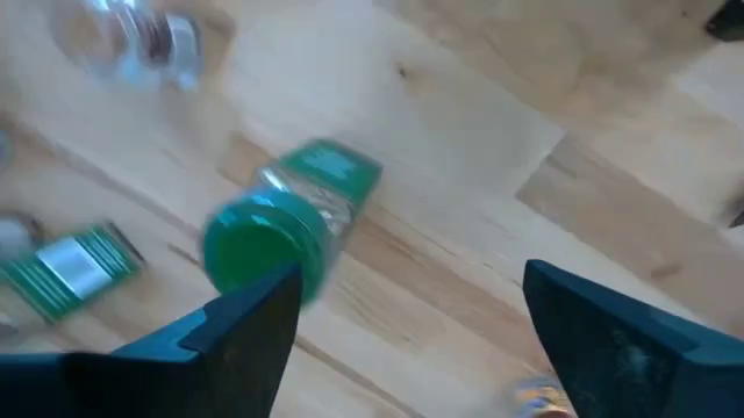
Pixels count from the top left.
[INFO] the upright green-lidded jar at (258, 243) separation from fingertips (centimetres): 5
